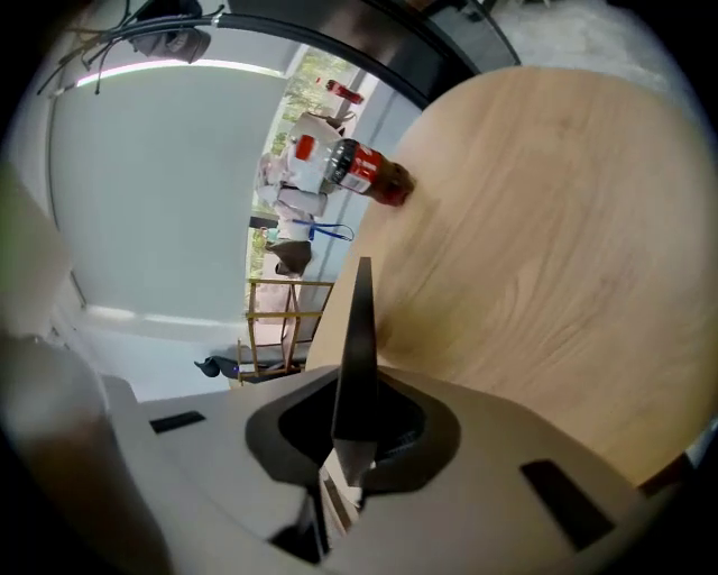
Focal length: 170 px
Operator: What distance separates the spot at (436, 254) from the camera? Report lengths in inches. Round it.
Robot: ~7 inches
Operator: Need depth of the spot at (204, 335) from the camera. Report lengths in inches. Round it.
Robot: ~43 inches
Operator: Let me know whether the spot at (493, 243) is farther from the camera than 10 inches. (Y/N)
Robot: N
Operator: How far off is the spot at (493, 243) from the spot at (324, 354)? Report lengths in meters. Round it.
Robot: ~0.46 meters
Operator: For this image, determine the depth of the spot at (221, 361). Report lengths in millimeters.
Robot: ~1038 millimeters
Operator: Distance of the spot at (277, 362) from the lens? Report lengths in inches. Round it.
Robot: ~51 inches
